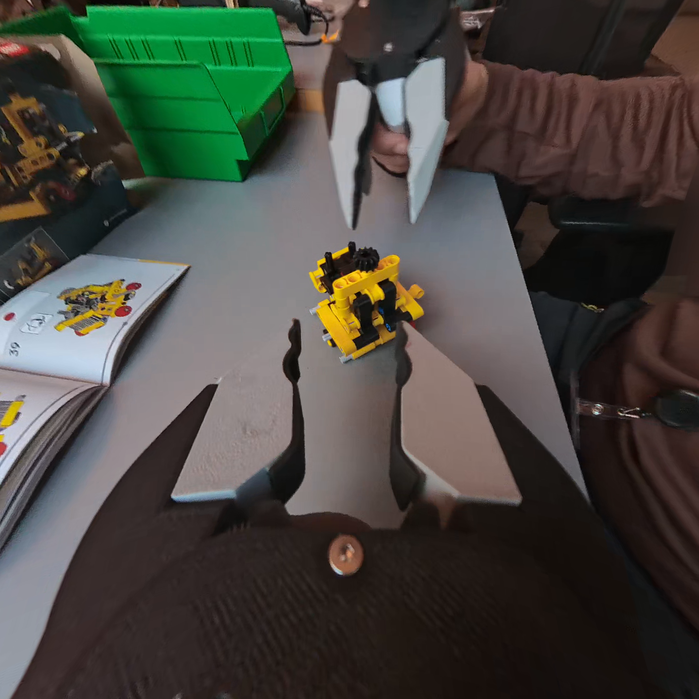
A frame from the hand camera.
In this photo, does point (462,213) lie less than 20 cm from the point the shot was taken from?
No.
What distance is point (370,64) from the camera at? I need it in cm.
20.3 cm.
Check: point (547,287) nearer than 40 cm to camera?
No.
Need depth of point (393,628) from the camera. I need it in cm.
4.2 cm.
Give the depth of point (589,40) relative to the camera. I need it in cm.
70.9 cm.
